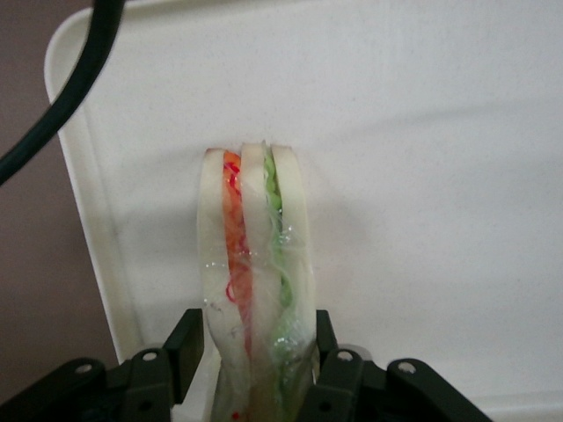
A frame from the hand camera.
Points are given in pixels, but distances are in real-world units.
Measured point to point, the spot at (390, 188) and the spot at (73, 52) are 0.183 m apart.
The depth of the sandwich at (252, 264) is 0.140 m.
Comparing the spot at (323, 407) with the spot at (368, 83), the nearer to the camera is the spot at (323, 407).
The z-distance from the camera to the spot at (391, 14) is 0.171 m.
